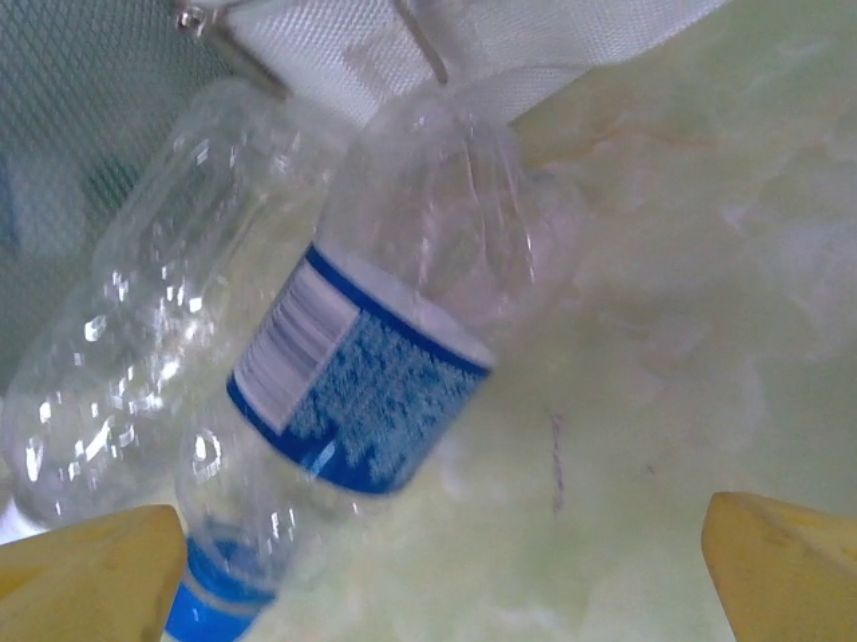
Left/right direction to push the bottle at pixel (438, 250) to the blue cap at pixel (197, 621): left.
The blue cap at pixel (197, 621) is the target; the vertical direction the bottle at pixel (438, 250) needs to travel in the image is down.
